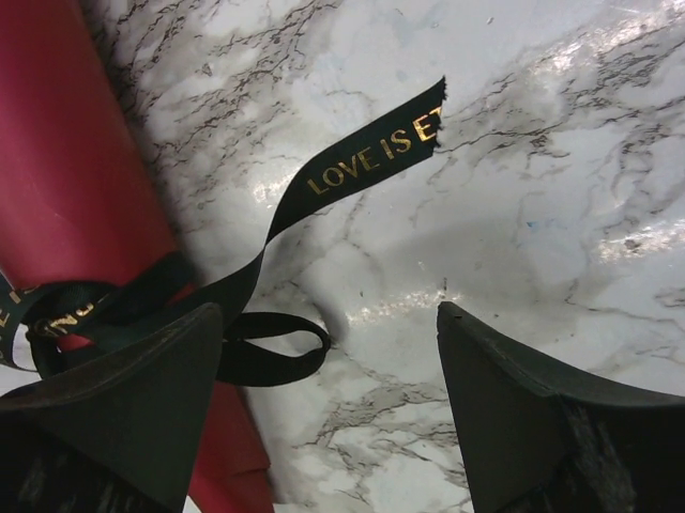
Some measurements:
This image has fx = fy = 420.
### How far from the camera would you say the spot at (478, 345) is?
Roughly 10.1 centimeters.

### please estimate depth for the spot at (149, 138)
Maybe 23.2 centimeters.

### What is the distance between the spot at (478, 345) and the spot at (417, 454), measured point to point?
It's about 14.7 centimeters.

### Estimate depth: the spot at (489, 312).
The depth is 18.8 centimeters.

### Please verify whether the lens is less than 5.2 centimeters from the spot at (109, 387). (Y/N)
N

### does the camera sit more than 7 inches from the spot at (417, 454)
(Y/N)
Y

